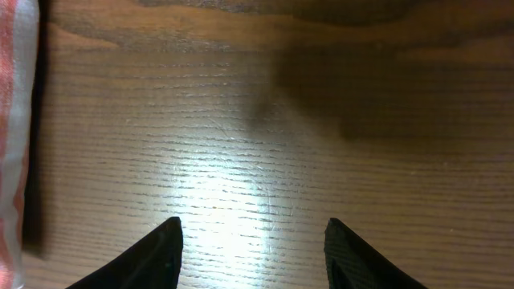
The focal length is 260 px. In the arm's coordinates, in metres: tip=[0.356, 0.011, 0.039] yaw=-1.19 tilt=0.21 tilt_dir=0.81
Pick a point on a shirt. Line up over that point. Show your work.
Shirt: pixel (12, 120)
Spot straight below the gripper: (263, 184)
Offset right in the image ≈ -0.147 m
Offset up in the image ≈ 0.033 m
Image right, in the arm's axes = (cos(yaw), sin(yaw)) = (cos(-1.19), sin(-1.19)) = (0.372, -0.928)
Image up, in the arm's axes = (-sin(yaw), cos(yaw)) = (0.928, 0.372)
Move = offset right × image right + offset up × image up = -0.147 × (0.372, -0.928) + 0.033 × (0.928, 0.372) = (-0.024, 0.149) m
Target = tip + move = (0.356, 0.011) + (-0.024, 0.149) = (0.332, 0.160) m
Distance to move = √((-0.024)² + 0.149²) = 0.151 m
Lined up before the move (within 0.02 m)? 0.151 ≥ 0.02, so no
